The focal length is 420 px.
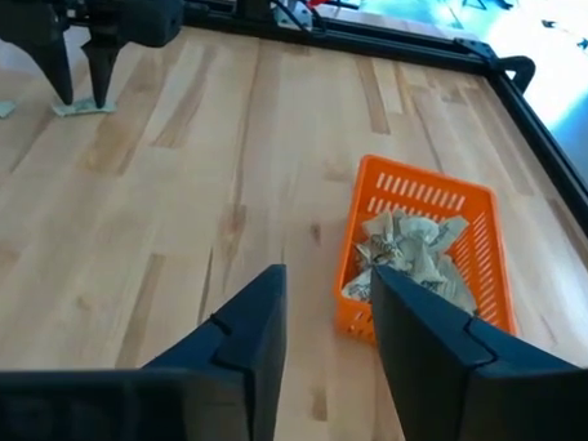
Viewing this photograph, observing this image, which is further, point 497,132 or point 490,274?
point 497,132

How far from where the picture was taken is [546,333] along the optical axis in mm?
322

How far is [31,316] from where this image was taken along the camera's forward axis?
26.8 cm

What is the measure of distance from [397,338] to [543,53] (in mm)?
4018

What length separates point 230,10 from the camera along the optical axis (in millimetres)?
619

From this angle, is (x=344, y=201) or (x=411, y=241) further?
(x=344, y=201)

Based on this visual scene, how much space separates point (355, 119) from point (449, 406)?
456mm

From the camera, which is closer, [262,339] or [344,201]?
[262,339]

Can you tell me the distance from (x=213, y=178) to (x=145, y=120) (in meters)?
0.109

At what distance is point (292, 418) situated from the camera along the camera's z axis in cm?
25.1

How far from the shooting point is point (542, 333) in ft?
1.056

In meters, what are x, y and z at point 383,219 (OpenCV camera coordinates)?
(0.071, -0.001, 0.331)

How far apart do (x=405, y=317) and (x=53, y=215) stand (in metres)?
0.320

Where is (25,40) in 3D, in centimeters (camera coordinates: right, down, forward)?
(-23.2, -15.6, 36.1)

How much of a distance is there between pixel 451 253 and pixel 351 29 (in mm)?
438

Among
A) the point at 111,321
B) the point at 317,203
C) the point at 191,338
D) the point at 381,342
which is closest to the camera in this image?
the point at 191,338

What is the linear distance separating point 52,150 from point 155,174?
0.095 meters

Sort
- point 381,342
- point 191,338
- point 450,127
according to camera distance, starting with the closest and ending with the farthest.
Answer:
point 191,338 → point 381,342 → point 450,127

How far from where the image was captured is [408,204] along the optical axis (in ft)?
1.195

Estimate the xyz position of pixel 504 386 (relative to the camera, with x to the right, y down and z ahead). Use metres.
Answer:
(0.026, 0.020, 0.051)

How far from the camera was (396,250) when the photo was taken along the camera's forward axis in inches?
12.34

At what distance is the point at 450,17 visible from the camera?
10.916 ft

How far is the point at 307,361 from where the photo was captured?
0.277m
